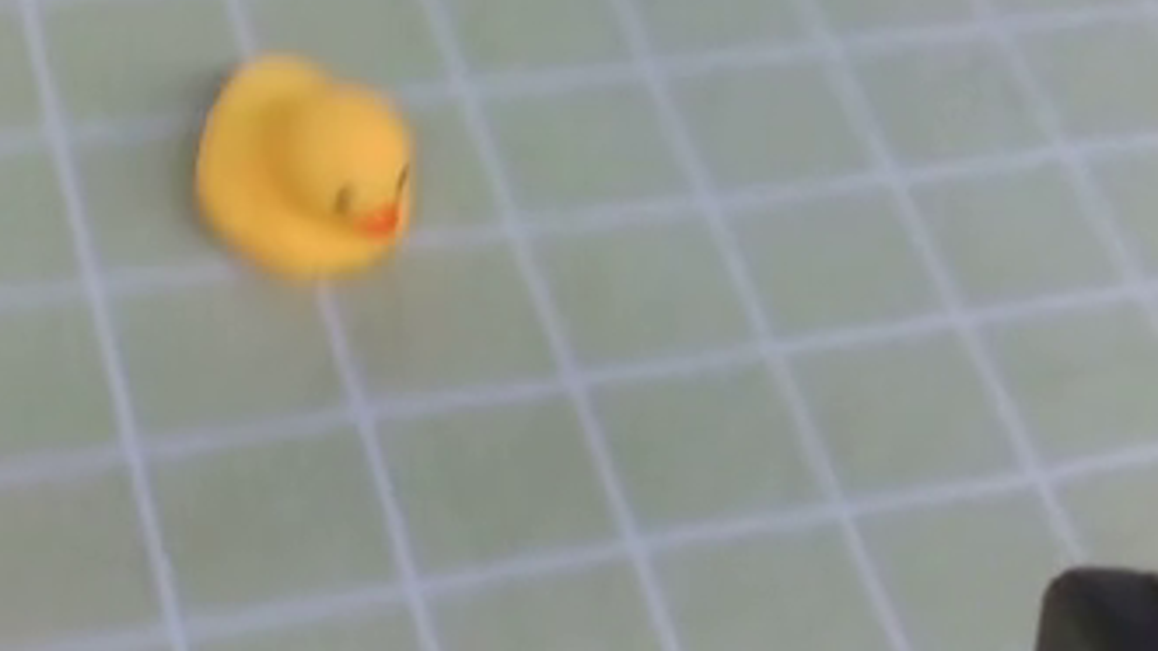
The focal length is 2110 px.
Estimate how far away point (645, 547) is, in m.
0.432
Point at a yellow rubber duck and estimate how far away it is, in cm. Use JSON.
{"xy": [306, 152], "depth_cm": 43.0}
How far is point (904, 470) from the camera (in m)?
0.456
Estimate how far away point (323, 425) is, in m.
0.435
